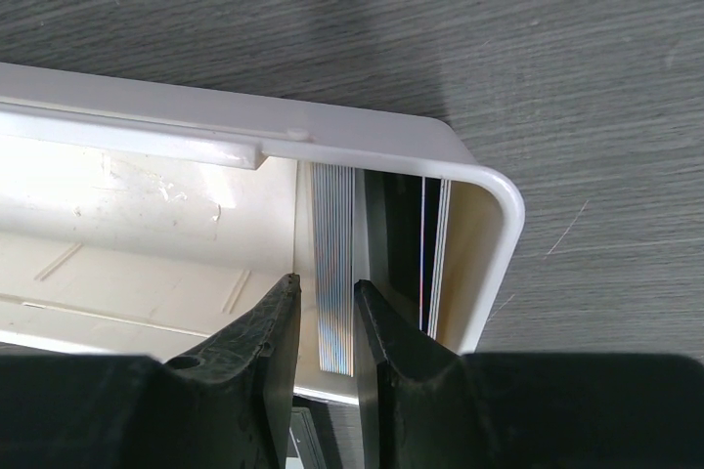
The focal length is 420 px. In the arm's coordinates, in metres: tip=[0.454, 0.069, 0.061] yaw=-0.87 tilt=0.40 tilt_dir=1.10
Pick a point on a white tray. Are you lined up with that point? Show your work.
White tray: pixel (112, 137)
Spot straight below the gripper: (325, 283)
Offset right in the picture ≈ -0.052 m
Offset up in the picture ≈ 0.056 m
Picture right, in the arm's axes = (cos(yaw), sin(yaw)) = (cos(-0.87), sin(-0.87)) = (0.645, -0.764)
Picture up, in the arm's axes = (-sin(yaw), cos(yaw)) = (0.764, 0.645)
Move = offset right × picture right + offset up × picture up = -0.052 × (0.645, -0.764) + 0.056 × (0.764, 0.645) = (0.009, 0.076) m
Goal = tip + move = (0.454, 0.069) + (0.009, 0.076) = (0.463, 0.145) m
Length of the move = √(0.009² + 0.076²) = 0.077 m
Lined up (within 0.02 m)? 0.077 ≥ 0.02, so no
